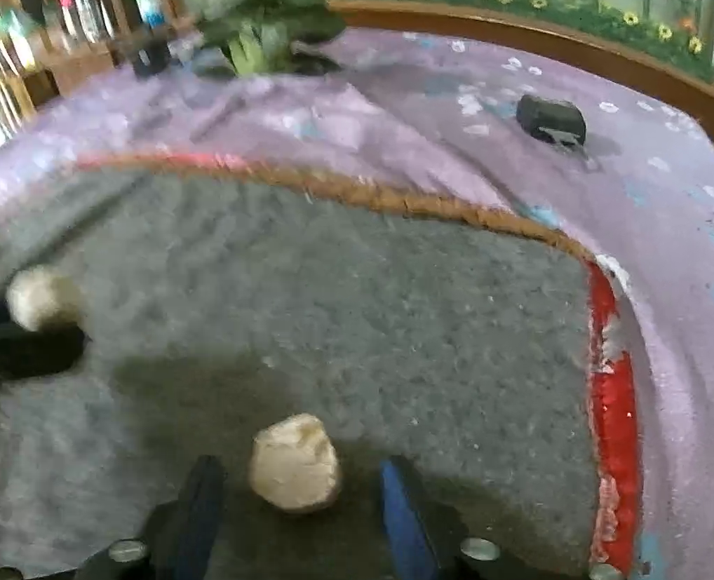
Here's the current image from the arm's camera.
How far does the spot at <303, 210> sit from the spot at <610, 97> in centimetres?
It's about 41.6 cm.

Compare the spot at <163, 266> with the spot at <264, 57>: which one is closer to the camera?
Closer: the spot at <163, 266>

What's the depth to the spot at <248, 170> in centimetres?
About 23.9 cm from the camera.

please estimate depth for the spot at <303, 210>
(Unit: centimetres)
21.3 cm from the camera.

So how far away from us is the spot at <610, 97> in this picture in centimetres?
40.0 cm, roughly.

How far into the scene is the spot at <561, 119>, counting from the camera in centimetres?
Maybe 28.5 cm.

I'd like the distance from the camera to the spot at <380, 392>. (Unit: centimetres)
Close to 14.0 cm.

